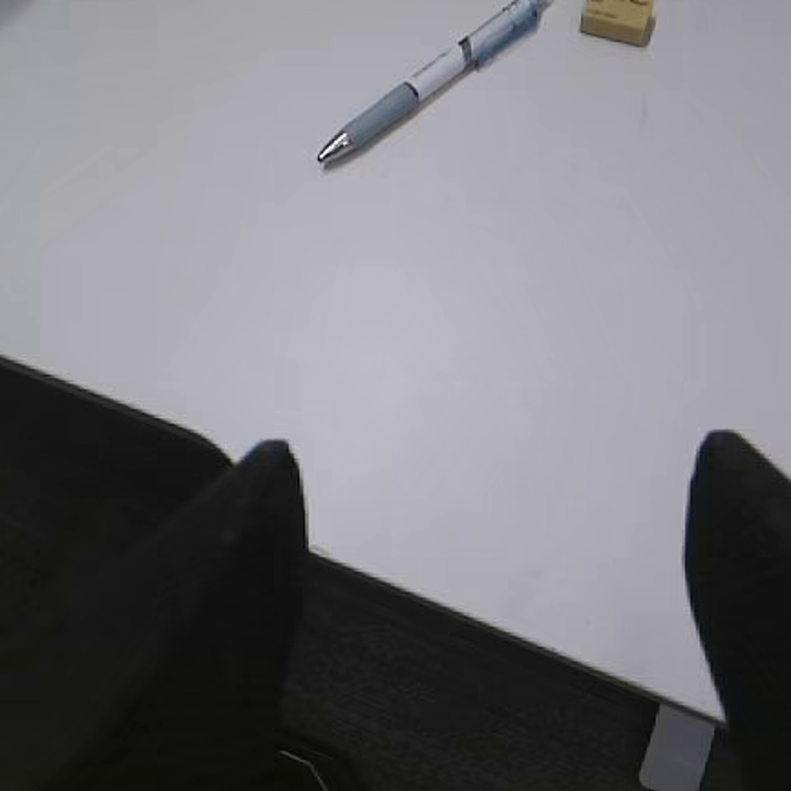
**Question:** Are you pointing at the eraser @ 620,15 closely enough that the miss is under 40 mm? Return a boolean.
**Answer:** false

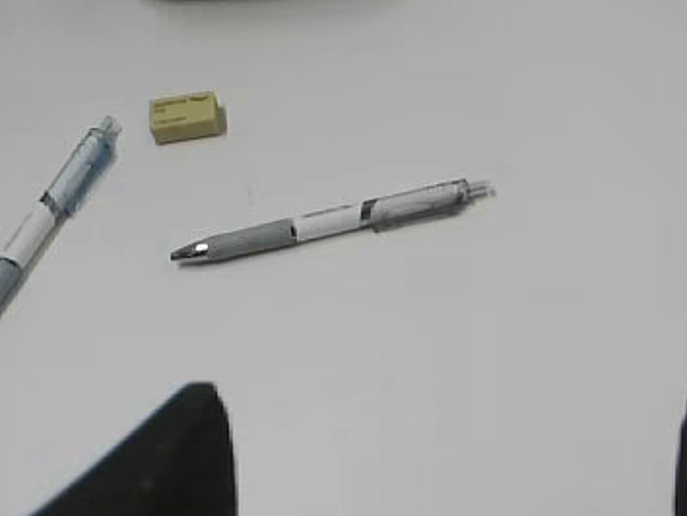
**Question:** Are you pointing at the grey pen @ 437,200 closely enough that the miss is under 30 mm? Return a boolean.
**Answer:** false

